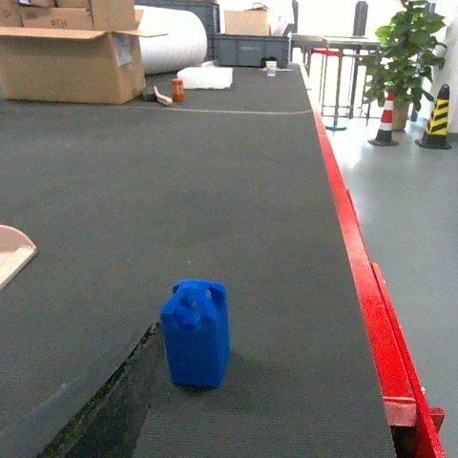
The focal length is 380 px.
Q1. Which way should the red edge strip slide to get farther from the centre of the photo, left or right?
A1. right

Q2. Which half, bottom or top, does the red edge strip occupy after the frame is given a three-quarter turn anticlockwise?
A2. bottom

